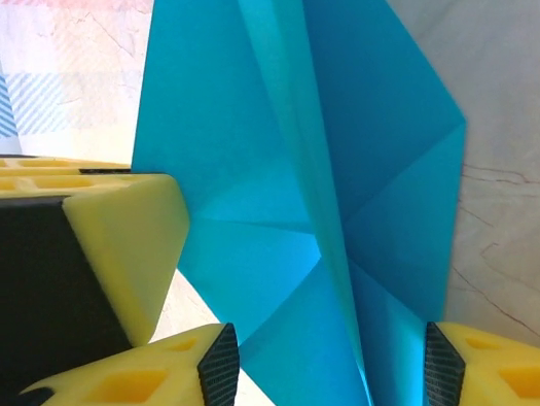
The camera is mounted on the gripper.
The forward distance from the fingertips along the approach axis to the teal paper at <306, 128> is 0.023 m.
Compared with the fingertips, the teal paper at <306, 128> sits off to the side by 0.006 m to the left.
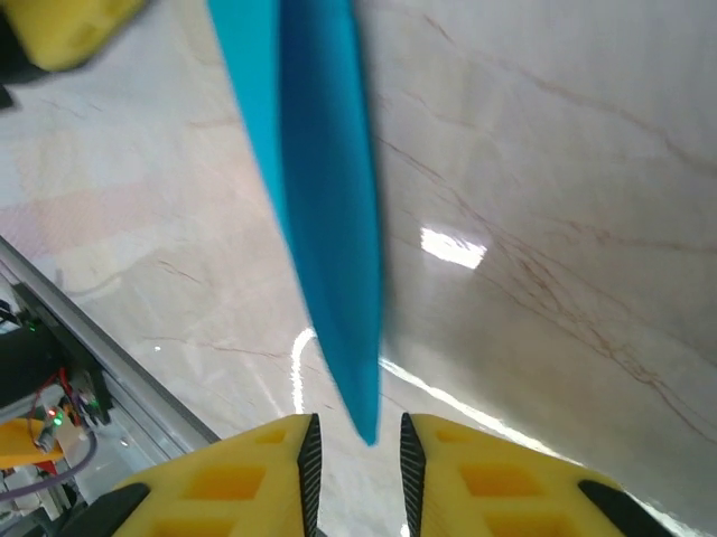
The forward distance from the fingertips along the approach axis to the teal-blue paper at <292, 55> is 0.031 m.
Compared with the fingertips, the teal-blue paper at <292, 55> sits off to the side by 0.014 m to the left.
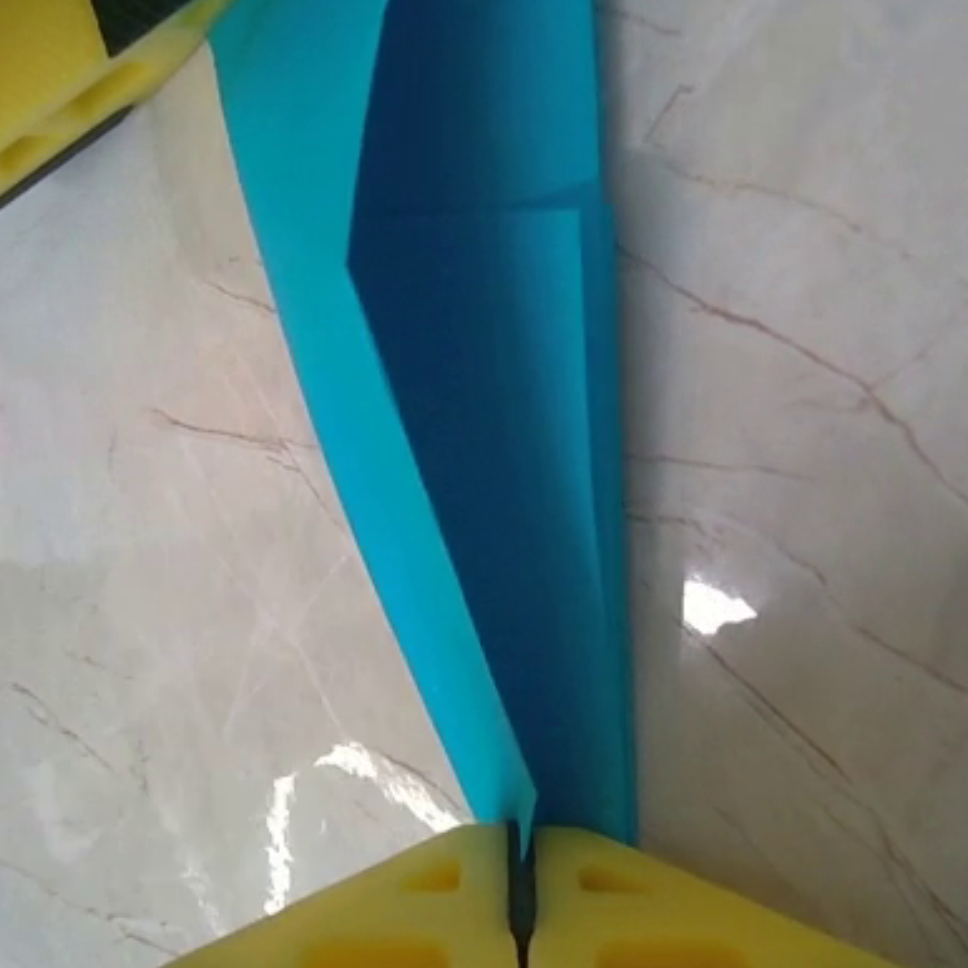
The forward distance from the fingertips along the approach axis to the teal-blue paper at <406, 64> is 0.023 m.
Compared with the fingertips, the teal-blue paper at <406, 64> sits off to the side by 0.010 m to the left.
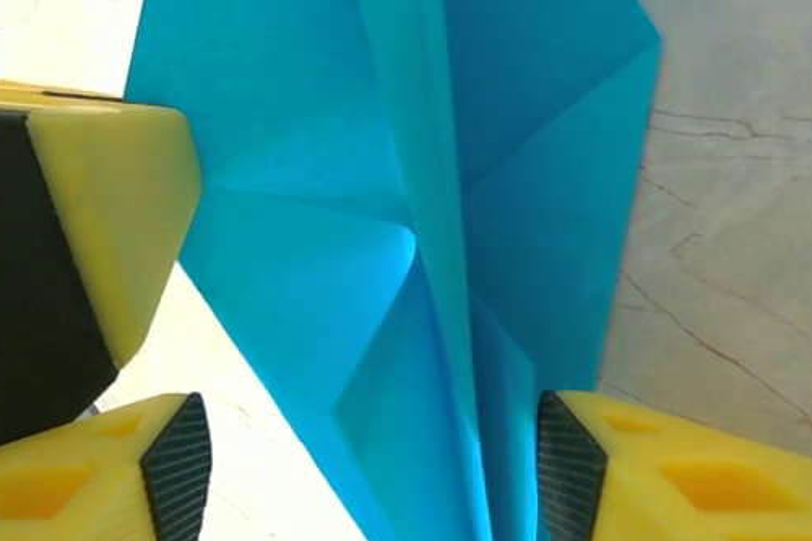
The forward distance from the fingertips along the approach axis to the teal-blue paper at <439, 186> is 0.022 m.
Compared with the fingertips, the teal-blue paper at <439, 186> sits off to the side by 0.011 m to the right.
